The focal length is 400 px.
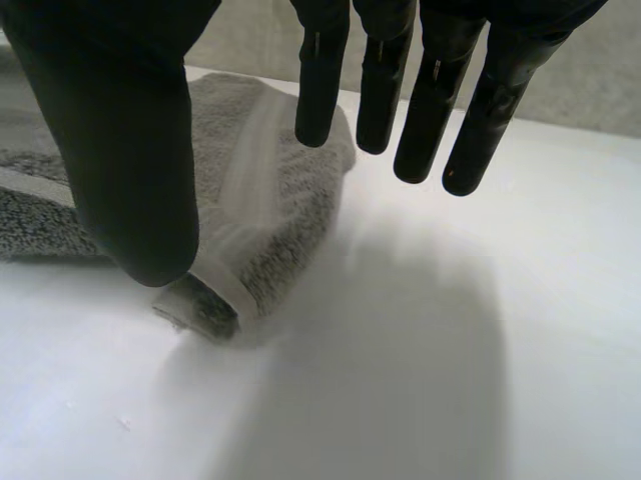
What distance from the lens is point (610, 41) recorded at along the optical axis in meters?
0.547

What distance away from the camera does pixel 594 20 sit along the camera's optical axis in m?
0.542

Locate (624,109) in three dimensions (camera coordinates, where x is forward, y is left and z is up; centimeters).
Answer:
(57.8, -45.5, 18.9)

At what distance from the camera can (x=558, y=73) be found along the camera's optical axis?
0.581 meters

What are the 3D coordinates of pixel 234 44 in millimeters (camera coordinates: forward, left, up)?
(700, 146, 344)

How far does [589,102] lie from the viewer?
0.586 m

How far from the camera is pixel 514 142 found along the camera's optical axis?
1.756 feet

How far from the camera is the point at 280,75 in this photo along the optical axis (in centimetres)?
70.1

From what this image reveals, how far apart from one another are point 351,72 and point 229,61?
22.6cm

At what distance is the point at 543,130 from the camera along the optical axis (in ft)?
1.896

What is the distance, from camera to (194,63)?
0.736 meters

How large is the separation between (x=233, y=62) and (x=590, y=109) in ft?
1.939

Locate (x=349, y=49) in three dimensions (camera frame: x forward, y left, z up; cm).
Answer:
(64.9, -5.3, 31.0)

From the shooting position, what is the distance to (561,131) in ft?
1.912
